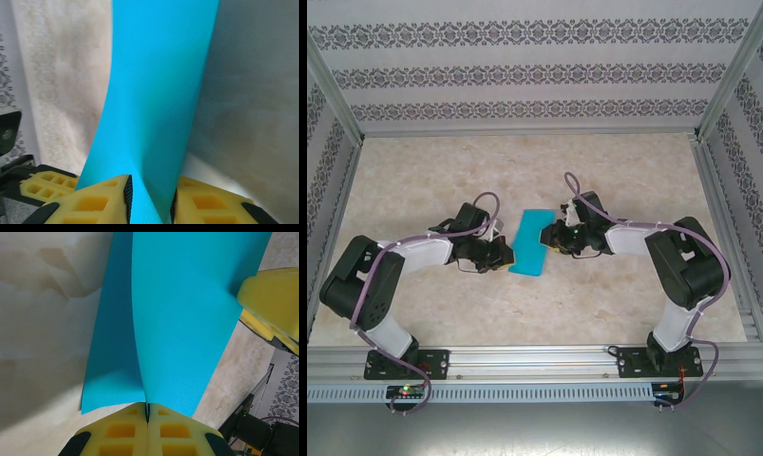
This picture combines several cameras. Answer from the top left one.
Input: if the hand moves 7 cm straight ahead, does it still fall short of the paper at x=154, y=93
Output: Nope.
